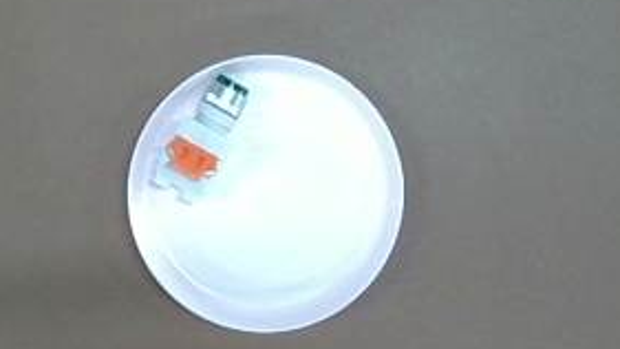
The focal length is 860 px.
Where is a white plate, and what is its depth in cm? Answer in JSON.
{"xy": [294, 230], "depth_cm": 58.8}
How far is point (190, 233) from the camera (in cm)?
59.0
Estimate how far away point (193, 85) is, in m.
0.562
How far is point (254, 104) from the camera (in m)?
0.575
